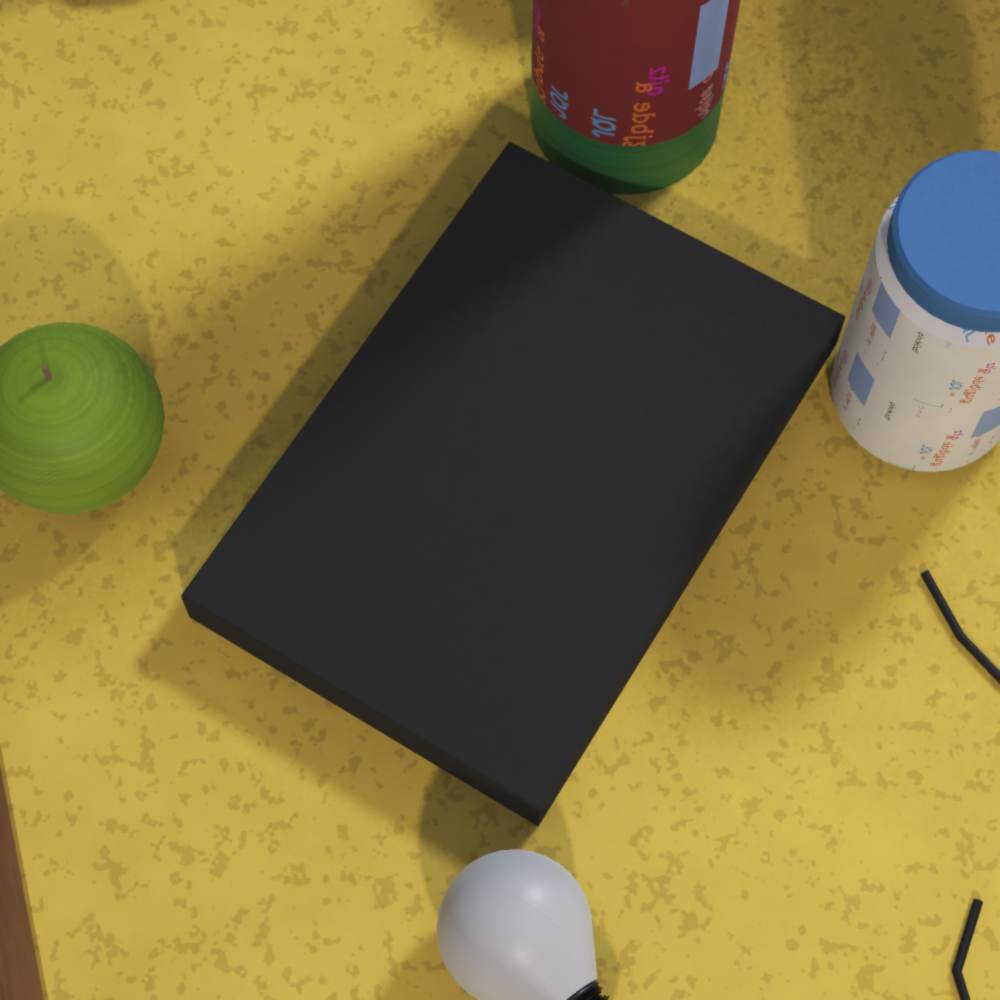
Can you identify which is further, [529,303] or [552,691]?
[529,303]

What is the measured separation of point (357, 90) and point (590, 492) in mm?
243

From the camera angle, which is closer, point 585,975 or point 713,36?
point 585,975

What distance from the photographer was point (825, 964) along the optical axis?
0.787m

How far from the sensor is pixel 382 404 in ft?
2.799

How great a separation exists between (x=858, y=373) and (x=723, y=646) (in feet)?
0.412

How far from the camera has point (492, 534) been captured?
0.830 meters

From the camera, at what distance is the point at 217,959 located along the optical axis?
2.584ft

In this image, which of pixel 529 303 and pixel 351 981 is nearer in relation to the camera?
pixel 351 981

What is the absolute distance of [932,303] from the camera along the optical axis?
752mm

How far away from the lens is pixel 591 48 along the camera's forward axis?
832 mm

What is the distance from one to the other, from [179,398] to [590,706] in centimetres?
23.2

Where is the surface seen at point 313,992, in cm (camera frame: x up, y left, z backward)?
(-19.1, 7.2, -78.3)

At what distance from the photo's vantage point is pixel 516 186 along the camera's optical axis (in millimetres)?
896

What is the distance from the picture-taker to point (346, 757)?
820 millimetres

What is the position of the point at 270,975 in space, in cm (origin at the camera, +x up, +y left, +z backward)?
(-18.5, 8.9, -78.5)

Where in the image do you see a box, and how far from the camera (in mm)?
(516, 478), 840 mm

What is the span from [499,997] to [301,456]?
9.42 inches
